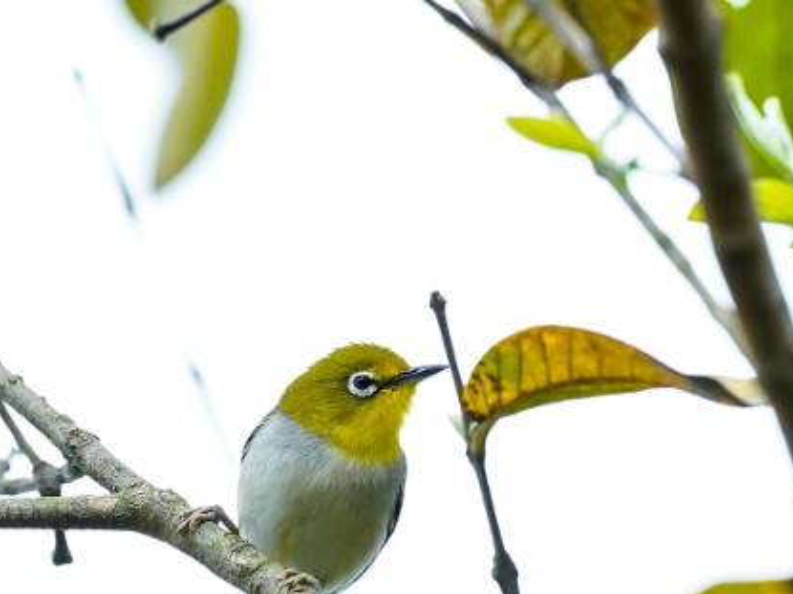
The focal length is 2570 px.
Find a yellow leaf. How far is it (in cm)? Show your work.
Position in the image: (578, 375)
Opposite edges: (471, 375), (753, 382)
Apparent span = sqrt((753 - 471)^2 + (382 - 375)^2) = 282 px
Physical span ≈ 7.8 cm
Distance from the camera = focal length * physical span / apparent span = 2570 * 7.8 / 282 = 71.1 cm
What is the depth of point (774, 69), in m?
0.757
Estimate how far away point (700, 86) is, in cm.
54.0
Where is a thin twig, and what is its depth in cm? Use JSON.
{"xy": [511, 593], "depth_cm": 67.4}
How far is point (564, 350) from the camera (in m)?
0.706
